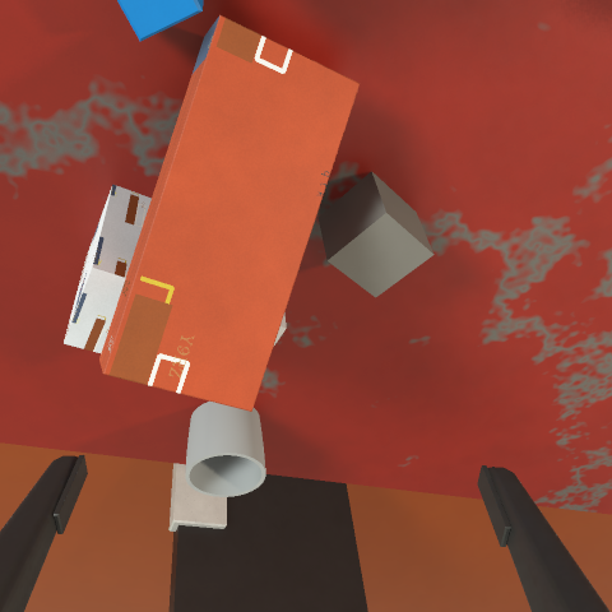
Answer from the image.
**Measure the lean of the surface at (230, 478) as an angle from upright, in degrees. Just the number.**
1

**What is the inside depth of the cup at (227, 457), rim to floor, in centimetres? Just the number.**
4.1

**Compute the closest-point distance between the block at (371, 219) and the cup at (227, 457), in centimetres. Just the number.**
14.3

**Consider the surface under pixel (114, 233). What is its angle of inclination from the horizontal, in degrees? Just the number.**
90

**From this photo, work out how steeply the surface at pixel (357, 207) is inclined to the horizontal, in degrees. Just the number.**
90

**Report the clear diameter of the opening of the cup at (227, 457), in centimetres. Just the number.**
4.8

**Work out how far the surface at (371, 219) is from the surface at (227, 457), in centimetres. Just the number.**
23.1

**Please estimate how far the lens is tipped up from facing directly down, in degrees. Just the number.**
43

